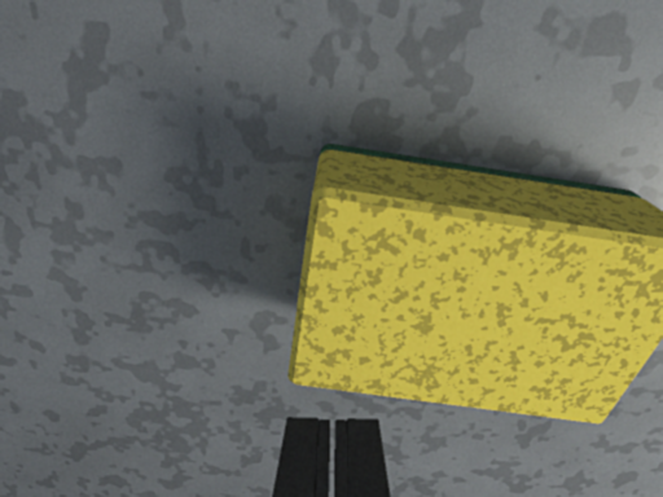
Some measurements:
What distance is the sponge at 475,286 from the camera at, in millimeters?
Estimated at 115 millimeters.
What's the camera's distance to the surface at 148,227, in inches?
Depth: 6.1 inches.
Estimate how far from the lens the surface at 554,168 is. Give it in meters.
It's about 0.139 meters away.
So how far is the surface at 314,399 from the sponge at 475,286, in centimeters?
Around 11.3 centimeters.
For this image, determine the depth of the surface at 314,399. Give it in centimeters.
The surface at 314,399 sits about 19.8 centimeters away.
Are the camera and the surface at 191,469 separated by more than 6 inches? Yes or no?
yes
